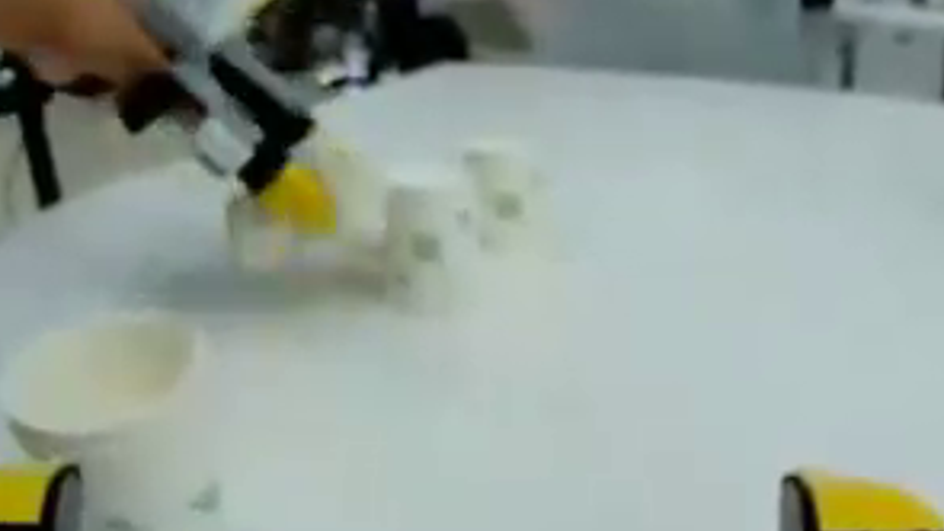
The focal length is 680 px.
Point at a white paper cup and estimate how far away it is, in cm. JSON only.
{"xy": [510, 193], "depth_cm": 44.7}
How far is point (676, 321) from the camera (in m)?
0.381
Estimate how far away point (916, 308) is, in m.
0.349
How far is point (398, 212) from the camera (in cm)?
40.4
